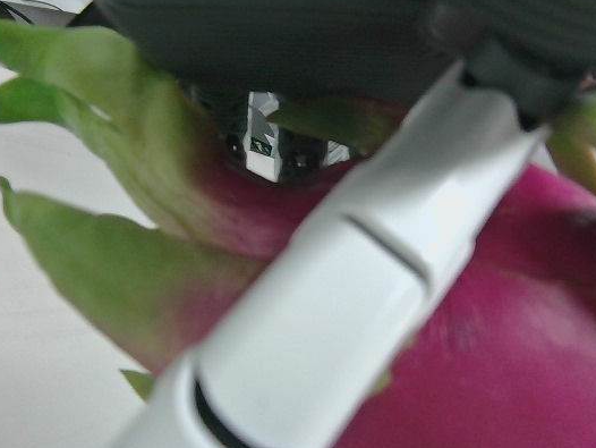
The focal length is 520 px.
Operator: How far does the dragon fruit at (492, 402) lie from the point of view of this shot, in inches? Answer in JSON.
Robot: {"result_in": 3}
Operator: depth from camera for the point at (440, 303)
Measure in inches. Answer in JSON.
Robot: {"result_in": 3}
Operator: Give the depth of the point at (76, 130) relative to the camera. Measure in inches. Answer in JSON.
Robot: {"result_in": 4}
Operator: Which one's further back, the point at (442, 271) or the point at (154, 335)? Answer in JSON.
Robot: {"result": "point at (154, 335)"}
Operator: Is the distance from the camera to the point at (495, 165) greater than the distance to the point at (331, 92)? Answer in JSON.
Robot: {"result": false}
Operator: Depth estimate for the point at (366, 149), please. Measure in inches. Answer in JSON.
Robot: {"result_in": 4}
